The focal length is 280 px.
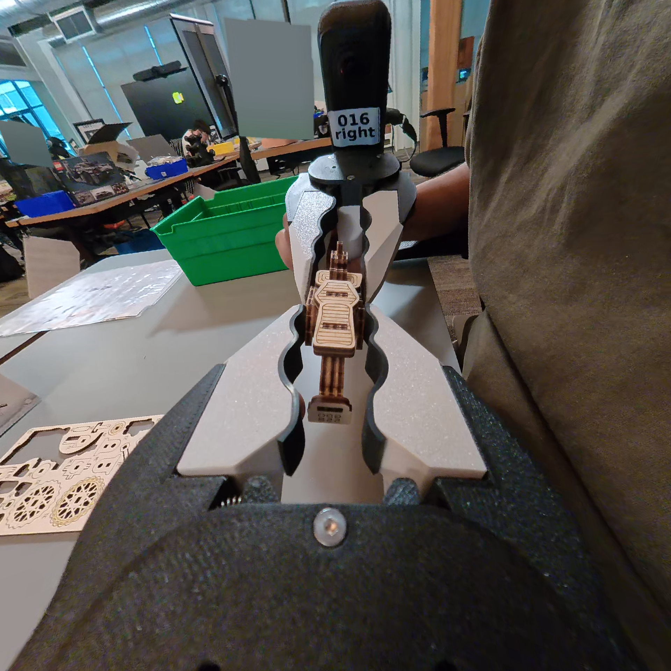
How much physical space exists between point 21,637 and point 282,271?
41.9 cm

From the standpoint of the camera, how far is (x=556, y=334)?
0.125 meters

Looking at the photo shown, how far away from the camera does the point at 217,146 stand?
11.317ft

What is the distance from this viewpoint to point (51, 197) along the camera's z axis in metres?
1.772

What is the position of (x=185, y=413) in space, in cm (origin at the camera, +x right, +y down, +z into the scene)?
(-4.1, 2.1, 7.6)

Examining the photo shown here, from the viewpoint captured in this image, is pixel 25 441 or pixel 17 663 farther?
pixel 25 441

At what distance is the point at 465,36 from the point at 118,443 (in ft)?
20.154

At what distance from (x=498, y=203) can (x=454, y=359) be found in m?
0.128

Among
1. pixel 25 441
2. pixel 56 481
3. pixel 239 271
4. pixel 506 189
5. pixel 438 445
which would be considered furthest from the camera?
pixel 239 271

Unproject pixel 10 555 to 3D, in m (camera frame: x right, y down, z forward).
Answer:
(-0.213, 0.144, 0.185)

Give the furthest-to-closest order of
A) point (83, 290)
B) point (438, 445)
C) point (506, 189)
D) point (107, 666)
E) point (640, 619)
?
point (83, 290) → point (506, 189) → point (640, 619) → point (438, 445) → point (107, 666)

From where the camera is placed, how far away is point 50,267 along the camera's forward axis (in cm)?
204.9

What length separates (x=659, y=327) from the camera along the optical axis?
90 millimetres

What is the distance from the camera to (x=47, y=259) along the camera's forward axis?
6.640 ft

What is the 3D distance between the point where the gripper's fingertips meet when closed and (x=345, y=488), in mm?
117

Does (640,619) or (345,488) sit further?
(345,488)

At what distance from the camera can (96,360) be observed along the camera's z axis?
351 mm

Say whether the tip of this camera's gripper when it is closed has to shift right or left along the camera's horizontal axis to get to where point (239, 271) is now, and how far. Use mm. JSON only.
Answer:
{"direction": "left", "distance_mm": 157}

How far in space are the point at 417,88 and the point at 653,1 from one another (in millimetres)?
6175

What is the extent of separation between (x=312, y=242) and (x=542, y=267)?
123 mm

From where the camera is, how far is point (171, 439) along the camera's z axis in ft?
0.229

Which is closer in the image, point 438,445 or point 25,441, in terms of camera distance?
point 438,445

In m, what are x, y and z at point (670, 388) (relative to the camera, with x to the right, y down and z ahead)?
(0.103, 0.016, 0.086)

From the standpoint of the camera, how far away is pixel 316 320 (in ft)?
0.360

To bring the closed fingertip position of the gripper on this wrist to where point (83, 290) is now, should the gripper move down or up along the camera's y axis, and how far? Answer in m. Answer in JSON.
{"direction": "up", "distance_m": 0.074}

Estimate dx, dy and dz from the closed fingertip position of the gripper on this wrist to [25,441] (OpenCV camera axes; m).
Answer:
(-0.285, 0.112, 0.106)

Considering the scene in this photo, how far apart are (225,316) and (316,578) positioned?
371mm
